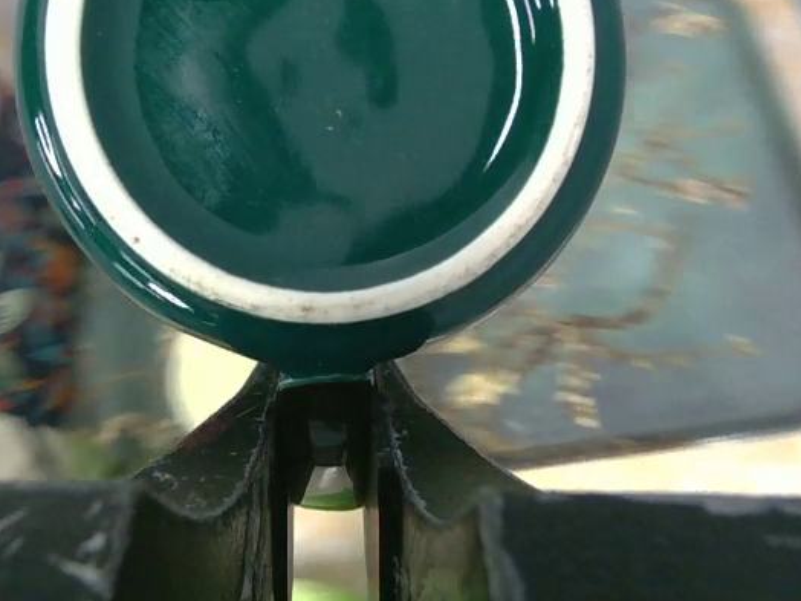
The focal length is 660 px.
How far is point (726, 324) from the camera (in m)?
0.327
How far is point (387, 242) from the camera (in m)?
0.096
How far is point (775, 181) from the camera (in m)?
0.342
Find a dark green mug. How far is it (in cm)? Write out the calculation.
Location: (323, 61)
Edge pixels: (31, 135), (615, 135)
Apparent size = 615 - 31 = 584 px
Actual size ≈ 7.9 cm
Depth = focal length × actual size / apparent size = 660 × 7.9 / 584 = 8.9 cm
